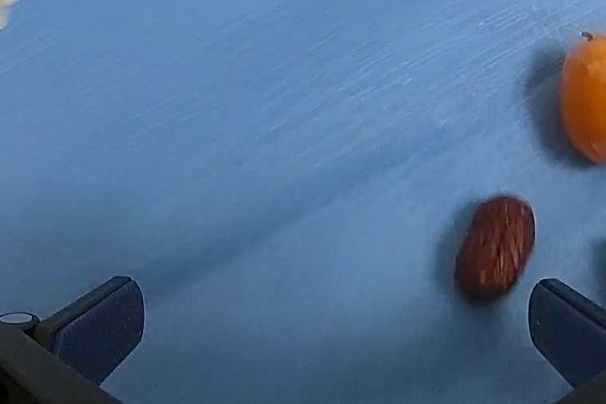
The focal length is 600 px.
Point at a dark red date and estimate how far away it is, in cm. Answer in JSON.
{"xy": [494, 246], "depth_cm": 16.5}
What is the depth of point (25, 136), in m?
0.196
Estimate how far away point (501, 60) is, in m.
0.195
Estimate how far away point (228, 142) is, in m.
0.190
